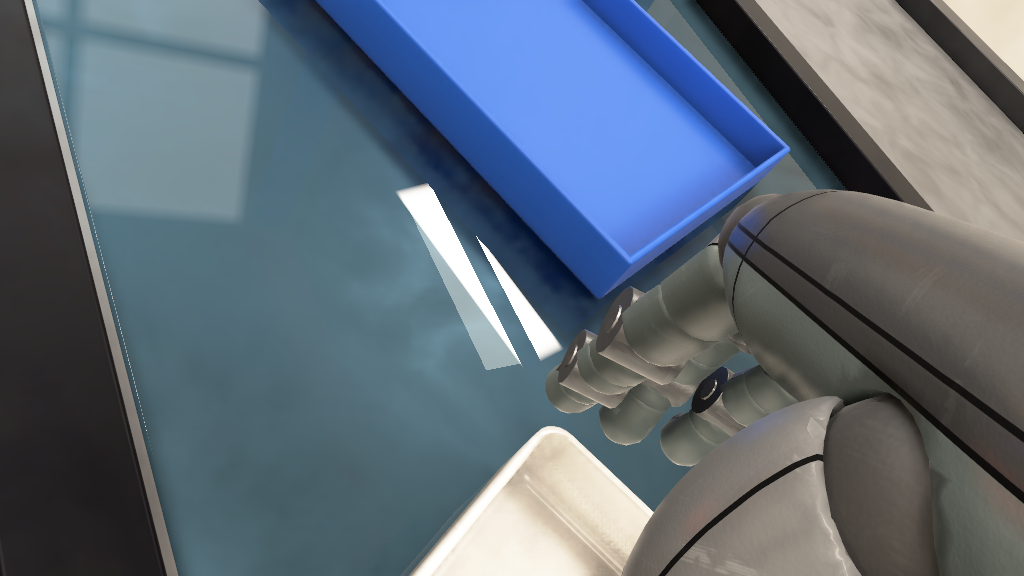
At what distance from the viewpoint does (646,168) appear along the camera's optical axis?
458mm

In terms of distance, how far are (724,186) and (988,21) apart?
532.8cm

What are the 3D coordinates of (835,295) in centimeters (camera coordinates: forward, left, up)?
(9.9, -4.1, -0.1)

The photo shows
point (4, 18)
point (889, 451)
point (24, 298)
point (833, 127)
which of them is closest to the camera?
point (889, 451)

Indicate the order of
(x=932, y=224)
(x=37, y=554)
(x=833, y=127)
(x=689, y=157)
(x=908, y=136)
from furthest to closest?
1. (x=908, y=136)
2. (x=833, y=127)
3. (x=689, y=157)
4. (x=37, y=554)
5. (x=932, y=224)

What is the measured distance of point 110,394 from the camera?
21.5 centimetres

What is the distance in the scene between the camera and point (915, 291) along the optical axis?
0.089 meters

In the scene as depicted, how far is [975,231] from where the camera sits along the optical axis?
0.320 feet

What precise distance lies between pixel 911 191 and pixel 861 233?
1.784ft

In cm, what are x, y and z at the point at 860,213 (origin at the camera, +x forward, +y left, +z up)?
(11.1, -5.0, 1.1)

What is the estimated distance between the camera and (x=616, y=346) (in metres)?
0.187

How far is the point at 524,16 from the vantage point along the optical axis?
1.644 ft

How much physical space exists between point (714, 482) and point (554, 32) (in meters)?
0.457

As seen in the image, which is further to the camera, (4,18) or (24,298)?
(4,18)

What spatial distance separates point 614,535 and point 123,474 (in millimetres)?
162

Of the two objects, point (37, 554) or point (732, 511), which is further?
point (37, 554)

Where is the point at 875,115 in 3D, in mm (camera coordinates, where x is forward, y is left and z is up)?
(732, -343, 163)

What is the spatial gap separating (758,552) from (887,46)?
95.5 cm

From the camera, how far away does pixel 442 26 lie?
1.466ft

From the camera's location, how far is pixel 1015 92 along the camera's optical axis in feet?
3.091

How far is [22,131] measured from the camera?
9.94 inches

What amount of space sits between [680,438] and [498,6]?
347 millimetres

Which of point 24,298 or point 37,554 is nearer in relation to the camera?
point 37,554
